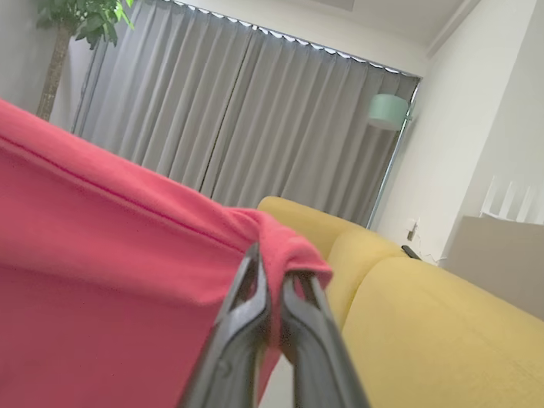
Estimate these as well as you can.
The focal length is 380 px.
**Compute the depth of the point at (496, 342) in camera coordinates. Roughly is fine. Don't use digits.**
fifty-three centimetres

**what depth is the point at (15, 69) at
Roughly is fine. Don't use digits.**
two hundred eighty centimetres

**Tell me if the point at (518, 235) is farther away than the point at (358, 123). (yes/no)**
no

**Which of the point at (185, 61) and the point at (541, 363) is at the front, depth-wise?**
the point at (541, 363)

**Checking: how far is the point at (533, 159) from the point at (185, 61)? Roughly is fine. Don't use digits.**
two hundred ninety-five centimetres

